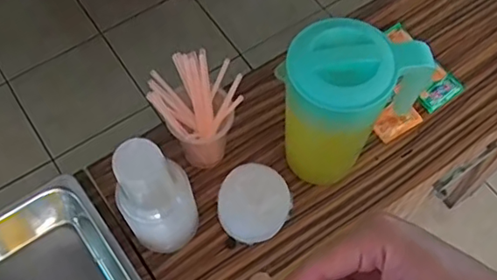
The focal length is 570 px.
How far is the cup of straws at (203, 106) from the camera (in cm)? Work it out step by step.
Opposite edges: (201, 48), (201, 168)
True size ≈ 16.1 cm
Size in the image = 168 - 48 = 120 px
Depth = focal length * true size / size in the image = 570 * 16.1 / 120 = 76.5 cm
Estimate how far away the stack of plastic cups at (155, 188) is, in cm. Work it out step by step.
Opposite edges: (124, 142), (184, 246)
True size ≈ 14.7 cm
Size in the image = sqrt((184 - 124)^2 + (246 - 142)^2) = 120 px
Depth = focal length * true size / size in the image = 570 * 14.7 / 120 = 69.8 cm
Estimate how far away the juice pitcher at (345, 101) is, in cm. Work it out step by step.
Opposite edges: (333, 17), (332, 183)
True size ≈ 20.8 cm
Size in the image = sqrt((333 - 332)^2 + (183 - 17)^2) = 166 px
Depth = focal length * true size / size in the image = 570 * 20.8 / 166 = 71.4 cm
